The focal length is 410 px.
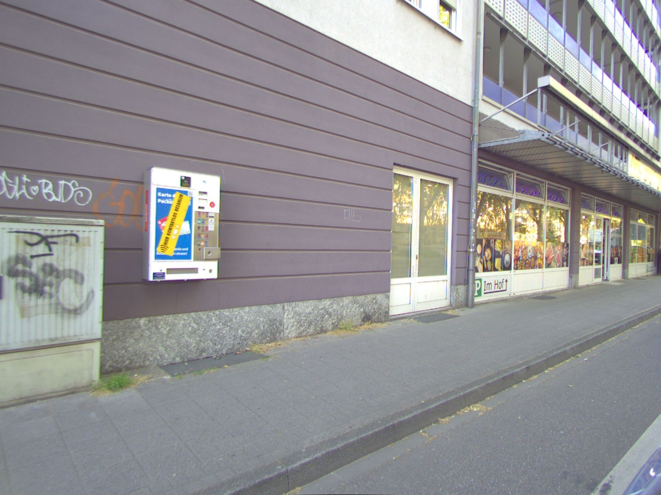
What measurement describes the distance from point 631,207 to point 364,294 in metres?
16.0

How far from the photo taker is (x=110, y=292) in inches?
153

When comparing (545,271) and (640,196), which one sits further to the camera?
(640,196)

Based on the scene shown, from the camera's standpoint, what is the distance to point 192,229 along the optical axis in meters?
4.08

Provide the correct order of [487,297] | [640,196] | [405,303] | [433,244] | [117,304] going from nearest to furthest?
[117,304], [405,303], [433,244], [487,297], [640,196]

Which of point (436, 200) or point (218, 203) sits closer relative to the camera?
point (218, 203)

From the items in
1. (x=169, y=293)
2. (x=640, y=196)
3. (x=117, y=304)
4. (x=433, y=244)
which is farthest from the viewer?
(x=640, y=196)

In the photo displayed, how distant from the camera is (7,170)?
3.38 metres

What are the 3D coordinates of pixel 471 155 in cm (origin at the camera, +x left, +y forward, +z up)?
(-281, 804, 176)

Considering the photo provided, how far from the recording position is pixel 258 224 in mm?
4892

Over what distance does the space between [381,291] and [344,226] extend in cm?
126

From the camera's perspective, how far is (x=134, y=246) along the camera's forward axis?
13.1 ft

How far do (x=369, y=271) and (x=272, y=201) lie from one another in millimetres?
1949

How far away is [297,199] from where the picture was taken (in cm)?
528

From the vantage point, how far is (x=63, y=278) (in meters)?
3.34

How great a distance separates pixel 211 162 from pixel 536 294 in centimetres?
900

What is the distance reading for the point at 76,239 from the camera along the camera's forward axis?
3.45m

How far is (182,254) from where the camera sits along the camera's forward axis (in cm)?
405

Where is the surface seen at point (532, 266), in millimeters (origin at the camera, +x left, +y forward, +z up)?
(-5191, 10376, -469)

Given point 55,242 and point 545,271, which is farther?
point 545,271

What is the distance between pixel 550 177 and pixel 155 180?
10470mm

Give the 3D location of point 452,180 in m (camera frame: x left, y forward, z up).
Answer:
(-2.37, 7.83, 1.24)

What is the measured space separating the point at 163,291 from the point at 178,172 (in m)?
1.16
